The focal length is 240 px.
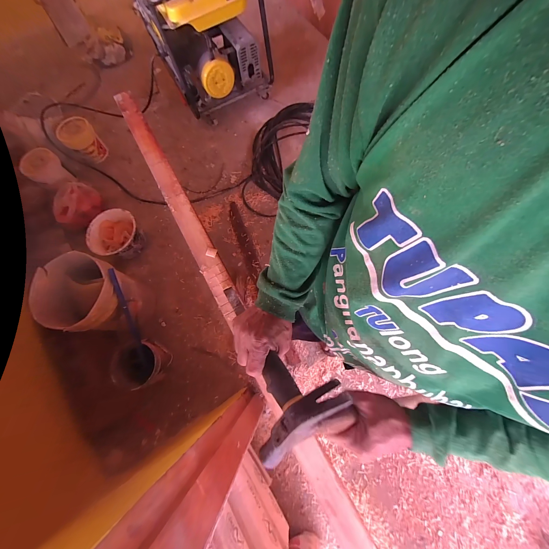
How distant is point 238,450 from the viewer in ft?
2.083

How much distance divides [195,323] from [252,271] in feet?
1.359

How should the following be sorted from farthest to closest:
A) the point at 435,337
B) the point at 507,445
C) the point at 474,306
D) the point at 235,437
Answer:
the point at 235,437 > the point at 507,445 > the point at 435,337 > the point at 474,306

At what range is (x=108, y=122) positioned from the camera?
1.622 meters

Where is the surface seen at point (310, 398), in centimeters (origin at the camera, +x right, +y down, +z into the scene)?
(4.1, 14.1, 27.1)

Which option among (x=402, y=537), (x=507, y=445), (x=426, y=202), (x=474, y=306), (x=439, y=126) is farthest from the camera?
(x=402, y=537)

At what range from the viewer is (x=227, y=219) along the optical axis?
1.460 meters

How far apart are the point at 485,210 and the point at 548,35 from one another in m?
0.068

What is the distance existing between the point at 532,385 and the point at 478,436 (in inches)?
5.48

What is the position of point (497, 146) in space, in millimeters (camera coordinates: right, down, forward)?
(103, -59, 111)

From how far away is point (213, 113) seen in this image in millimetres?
1597

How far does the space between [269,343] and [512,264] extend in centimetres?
25.7

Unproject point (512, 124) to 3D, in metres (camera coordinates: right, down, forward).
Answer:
(0.104, -0.066, 0.105)

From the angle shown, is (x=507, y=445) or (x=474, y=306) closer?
(x=474, y=306)

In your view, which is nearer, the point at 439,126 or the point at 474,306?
the point at 439,126

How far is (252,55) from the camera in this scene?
1386 millimetres

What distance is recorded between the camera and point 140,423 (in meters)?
1.191

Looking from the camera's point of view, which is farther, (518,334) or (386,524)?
(386,524)

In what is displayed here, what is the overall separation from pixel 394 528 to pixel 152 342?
4.564 feet

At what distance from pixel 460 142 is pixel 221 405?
51.27 inches

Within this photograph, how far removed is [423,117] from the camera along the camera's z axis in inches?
5.07

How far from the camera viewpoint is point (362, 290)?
0.246 metres

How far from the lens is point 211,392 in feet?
3.872
